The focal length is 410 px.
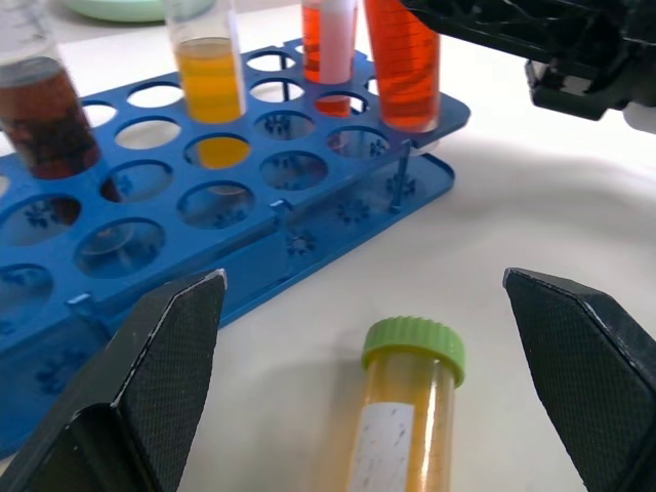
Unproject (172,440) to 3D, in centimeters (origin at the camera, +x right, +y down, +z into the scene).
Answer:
(-2.6, 3.3, 6.8)

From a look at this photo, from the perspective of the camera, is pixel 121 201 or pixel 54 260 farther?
pixel 121 201

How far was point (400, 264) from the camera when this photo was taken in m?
0.185

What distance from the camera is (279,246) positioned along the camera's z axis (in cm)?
15.8

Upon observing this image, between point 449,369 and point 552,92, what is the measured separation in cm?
10.7

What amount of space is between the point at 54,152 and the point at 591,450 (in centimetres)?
18.4

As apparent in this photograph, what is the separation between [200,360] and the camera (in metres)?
0.082

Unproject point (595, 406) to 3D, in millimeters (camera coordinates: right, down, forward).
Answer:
(45, 27, 68)

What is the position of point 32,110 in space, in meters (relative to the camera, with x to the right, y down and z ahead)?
(-0.103, -0.048, 0.141)

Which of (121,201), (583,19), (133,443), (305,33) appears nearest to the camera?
(133,443)

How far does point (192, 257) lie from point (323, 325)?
0.059 metres

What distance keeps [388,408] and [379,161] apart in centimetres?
9.9

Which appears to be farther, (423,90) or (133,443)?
(423,90)

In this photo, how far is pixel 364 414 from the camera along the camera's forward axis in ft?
0.404

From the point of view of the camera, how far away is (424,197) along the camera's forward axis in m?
0.213

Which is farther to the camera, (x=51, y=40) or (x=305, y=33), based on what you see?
(x=305, y=33)

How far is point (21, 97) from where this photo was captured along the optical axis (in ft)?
0.450

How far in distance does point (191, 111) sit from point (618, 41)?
16.8cm

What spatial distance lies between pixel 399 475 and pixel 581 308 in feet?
0.221

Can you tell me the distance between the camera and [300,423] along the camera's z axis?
0.136m

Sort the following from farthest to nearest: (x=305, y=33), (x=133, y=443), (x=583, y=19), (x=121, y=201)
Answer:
(x=305, y=33) > (x=121, y=201) > (x=583, y=19) > (x=133, y=443)

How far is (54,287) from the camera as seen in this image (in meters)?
0.122

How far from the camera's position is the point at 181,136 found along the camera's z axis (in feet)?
0.595
